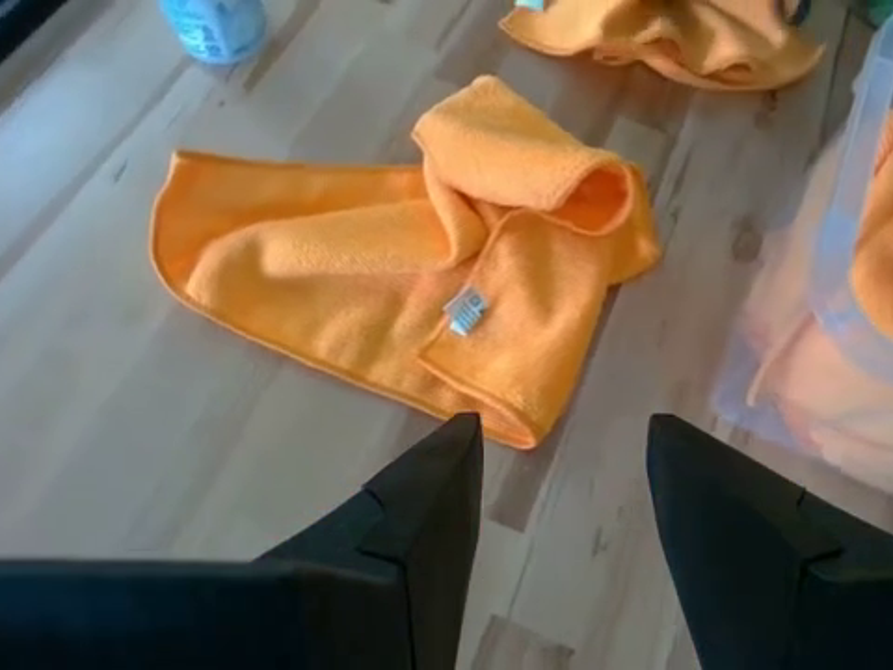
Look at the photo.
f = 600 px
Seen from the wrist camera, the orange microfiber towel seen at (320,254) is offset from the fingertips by 11.8 cm to the left.
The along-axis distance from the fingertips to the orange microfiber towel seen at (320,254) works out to 22.5 cm.
